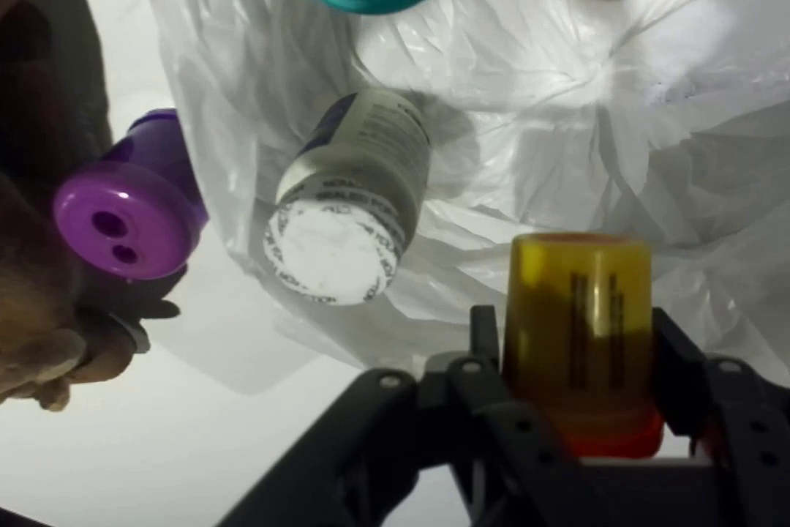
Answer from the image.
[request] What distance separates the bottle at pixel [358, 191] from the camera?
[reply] approximately 153 millimeters
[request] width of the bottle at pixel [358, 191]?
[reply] approximately 43 millimeters
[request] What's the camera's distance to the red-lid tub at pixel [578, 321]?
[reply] approximately 145 millimeters
